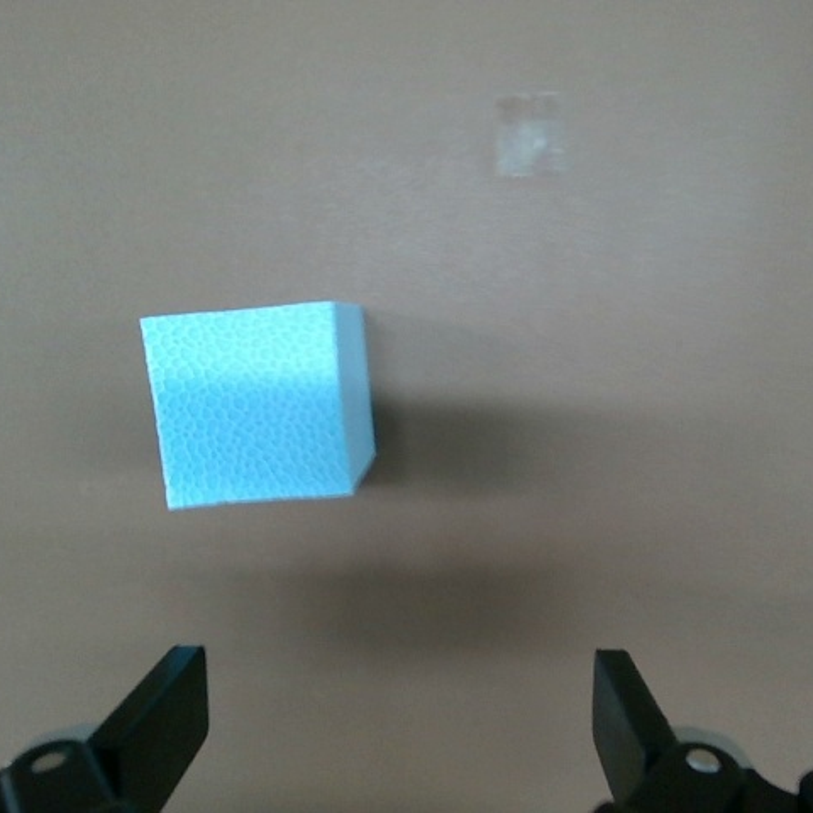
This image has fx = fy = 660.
- Tell me whether the blue block at (x=259, y=388) sits left of the fingers. Return a boolean.
- true
- Give me the depth of the blue block at (x=259, y=388).
- The blue block at (x=259, y=388) has a depth from the camera of 0.182 m.
- vertical distance from gripper axis to the blue block at (x=259, y=388) (tool frame)?
- In the end effector frame, the vertical misalignment between the approach axis and the blue block at (x=259, y=388) is 0.067 m up.
